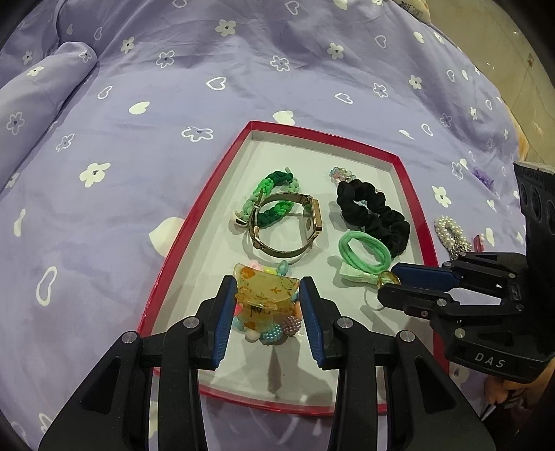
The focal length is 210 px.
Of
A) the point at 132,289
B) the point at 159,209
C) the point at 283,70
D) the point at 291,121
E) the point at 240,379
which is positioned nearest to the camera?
the point at 240,379

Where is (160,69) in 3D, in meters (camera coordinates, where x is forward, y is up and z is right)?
(0.302, 0.318, -0.216)

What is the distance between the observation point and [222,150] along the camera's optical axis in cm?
23.6

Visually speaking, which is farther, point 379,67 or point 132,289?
point 379,67

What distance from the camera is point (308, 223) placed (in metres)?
0.181

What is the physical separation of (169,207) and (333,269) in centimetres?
15.3

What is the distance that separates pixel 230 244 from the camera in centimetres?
17.1

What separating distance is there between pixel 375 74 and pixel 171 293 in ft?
1.894

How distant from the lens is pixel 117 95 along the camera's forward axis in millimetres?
273

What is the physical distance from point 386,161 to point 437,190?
11.0cm

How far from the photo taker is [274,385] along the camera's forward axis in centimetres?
11.0

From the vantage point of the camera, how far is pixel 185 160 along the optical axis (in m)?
0.216

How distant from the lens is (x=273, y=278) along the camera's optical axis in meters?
0.127

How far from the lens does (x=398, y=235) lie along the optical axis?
175 mm

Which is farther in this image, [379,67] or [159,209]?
[379,67]

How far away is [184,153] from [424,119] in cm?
55.5

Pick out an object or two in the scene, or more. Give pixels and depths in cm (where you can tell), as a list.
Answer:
- green braided bracelet (268,218)
- gold ring (385,277)
- red-rimmed tray (207,187): 17.6 cm
- black scrunchie (375,211): 19.5 cm
- purple floral bedsheet (138,156): 21.1 cm
- pearl scrunchie (449,227): 21.2 cm

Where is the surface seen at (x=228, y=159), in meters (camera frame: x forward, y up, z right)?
(0.210, 0.070, -0.041)
